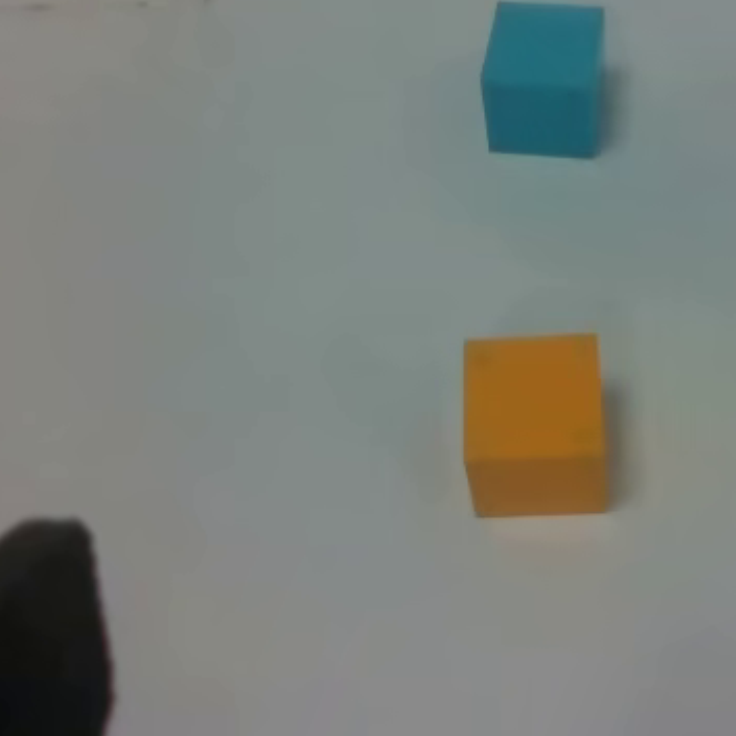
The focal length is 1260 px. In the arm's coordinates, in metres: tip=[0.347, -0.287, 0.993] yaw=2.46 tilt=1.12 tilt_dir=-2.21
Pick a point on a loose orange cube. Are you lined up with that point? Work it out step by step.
Loose orange cube: at (537, 421)
Spot straight below the gripper: below the picture
Gap right in the picture ~ 0.000 m
Gap up in the picture ~ 0.146 m
Picture right, in the arm's axes = (cos(yaw), sin(yaw)) = (cos(2.46), sin(2.46)) = (-0.777, 0.630)
Picture up, in the arm's axes = (-sin(yaw), cos(yaw)) = (-0.630, -0.777)
Move = gap right * picture right + gap up * picture up = 0.000 * (-0.777, 0.630) + 0.146 * (-0.630, -0.777) = (-0.092, -0.113) m
Goal = tip + move = (0.347, -0.287) + (-0.092, -0.113) = (0.255, -0.400) m
Distance to move = sqrt((-0.092)**2 + (-0.113)**2) = 0.146 m
Lined up (within 0.02 m)? 0.146 >= 0.02, so no
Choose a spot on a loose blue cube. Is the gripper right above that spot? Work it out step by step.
Loose blue cube: at (543, 77)
Spot straight below the gripper: below the picture
Gap right in the picture ~ 0.007 m
Gap up in the picture ~ 0.282 m
Picture right, in the arm's axes = (cos(yaw), sin(yaw)) = (cos(2.46), sin(2.46)) = (-0.777, 0.630)
Picture up, in the arm's axes = (-sin(yaw), cos(yaw)) = (-0.630, -0.777)
Move = gap right * picture right + gap up * picture up = 0.007 * (-0.777, 0.630) + 0.282 * (-0.630, -0.777) = (-0.183, -0.215) m
Goal = tip + move = (0.347, -0.287) + (-0.183, -0.215) = (0.164, -0.502) m
Distance to move = sqrt((-0.183)**2 + (-0.215)**2) = 0.282 m
Lined up (within 0.02 m)? 0.282 >= 0.02, so no
